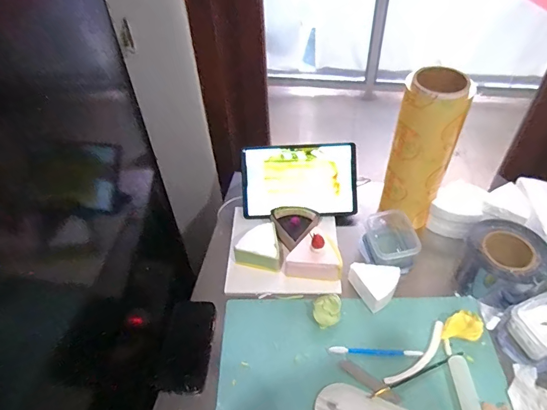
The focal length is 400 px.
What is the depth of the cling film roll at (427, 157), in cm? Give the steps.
Edges: (448, 67), (395, 209)
Physical size across the line of sight ≈ 27.4 cm
Apparent size = √((448 − 395)² + (209 − 67)²) = 152 px
Distance = focal length × physical size ÷ apparent size = 400 × 27.4 ÷ 152 = 72.1 cm
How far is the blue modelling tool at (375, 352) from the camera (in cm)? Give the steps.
Edges: (327, 349), (422, 354)
Physical size across the line of sight ≈ 15.7 cm
Apparent size = √((422 − 327)² + (354 − 349)²) = 95 px
Distance = focal length × physical size ÷ apparent size = 400 × 15.7 ÷ 95 = 66.1 cm
